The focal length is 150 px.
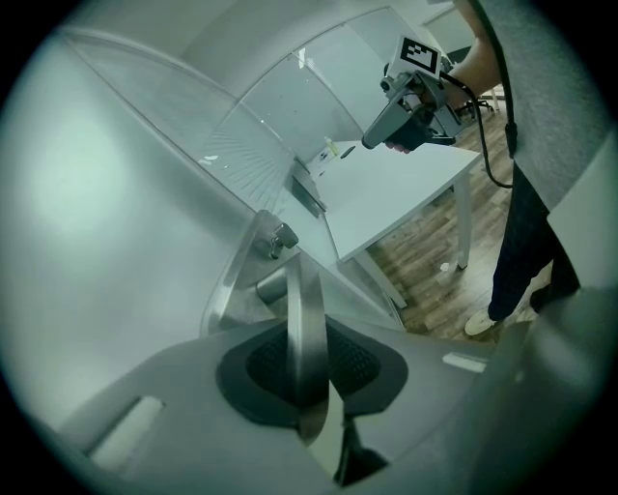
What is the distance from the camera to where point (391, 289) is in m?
0.66

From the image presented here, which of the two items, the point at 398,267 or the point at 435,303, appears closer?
the point at 435,303

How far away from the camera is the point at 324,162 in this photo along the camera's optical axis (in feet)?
4.68

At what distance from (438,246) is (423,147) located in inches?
28.26

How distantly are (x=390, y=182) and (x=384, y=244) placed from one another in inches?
32.91

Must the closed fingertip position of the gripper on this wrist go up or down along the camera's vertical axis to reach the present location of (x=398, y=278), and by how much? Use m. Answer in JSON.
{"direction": "down", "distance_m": 0.203}

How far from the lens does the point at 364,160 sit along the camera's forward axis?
78.3cm

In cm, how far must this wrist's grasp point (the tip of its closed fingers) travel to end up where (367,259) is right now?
45.8

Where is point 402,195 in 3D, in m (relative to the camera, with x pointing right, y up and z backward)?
(0.302, 0.158, -0.417)

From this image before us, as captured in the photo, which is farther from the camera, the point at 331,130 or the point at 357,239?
the point at 331,130

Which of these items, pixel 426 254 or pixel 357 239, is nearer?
pixel 357 239

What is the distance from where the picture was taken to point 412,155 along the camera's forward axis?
0.49 m

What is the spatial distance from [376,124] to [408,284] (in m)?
1.03

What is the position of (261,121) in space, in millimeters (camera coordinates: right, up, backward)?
(-730, 1850, -1750)

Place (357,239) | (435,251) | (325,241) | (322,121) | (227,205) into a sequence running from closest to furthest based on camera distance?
(227,205)
(357,239)
(325,241)
(435,251)
(322,121)

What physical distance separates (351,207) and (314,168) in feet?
4.00

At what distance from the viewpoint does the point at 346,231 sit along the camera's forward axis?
516mm

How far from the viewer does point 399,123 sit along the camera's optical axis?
155mm

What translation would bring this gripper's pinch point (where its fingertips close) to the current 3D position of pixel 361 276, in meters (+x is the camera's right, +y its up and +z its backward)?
(0.213, -0.087, -0.481)

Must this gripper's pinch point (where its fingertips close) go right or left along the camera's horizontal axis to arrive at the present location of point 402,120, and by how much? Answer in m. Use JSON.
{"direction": "right", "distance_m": 0.125}

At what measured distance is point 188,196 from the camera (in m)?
0.16

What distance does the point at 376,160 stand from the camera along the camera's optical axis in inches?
26.61

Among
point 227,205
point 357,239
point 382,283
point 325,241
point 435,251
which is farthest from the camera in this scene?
point 435,251

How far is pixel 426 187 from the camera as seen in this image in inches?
14.22

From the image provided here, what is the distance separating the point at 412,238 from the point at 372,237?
896 mm

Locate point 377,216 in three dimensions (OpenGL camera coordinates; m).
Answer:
(0.223, 0.092, -0.452)

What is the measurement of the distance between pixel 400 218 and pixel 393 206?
0.06 metres
